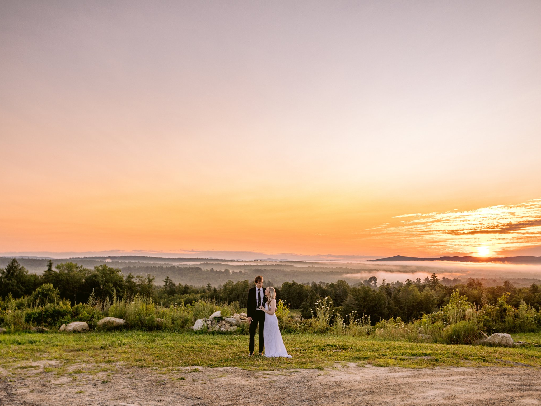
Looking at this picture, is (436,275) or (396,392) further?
(436,275)

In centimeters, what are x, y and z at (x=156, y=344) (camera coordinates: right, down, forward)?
(-338, 420, 1036)

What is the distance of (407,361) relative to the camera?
7758 millimetres

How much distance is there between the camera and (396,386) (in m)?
5.78

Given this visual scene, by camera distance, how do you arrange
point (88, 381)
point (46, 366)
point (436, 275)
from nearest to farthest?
point (88, 381)
point (46, 366)
point (436, 275)

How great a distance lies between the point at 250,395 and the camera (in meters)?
5.53

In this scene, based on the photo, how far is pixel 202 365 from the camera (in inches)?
304

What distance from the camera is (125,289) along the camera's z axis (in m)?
23.9

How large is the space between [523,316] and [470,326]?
4127 mm

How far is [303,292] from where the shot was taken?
41978 millimetres

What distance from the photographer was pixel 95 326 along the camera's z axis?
42.3 feet

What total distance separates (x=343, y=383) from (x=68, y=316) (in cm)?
1165

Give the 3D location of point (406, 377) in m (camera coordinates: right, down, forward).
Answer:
(2.51, 3.22, 6.33)

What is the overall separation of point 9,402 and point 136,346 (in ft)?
15.2

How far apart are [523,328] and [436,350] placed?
6985mm

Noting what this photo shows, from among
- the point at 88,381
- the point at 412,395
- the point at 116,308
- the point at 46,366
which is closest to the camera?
the point at 412,395

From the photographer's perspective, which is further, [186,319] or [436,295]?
[436,295]

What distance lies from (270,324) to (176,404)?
12.1 ft

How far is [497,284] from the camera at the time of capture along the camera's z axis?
120 ft

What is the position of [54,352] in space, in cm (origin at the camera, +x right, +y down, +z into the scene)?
(-555, 386, 901)

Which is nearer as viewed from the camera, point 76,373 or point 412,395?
point 412,395

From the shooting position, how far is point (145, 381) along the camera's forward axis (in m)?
6.45

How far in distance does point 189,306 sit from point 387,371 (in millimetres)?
11334
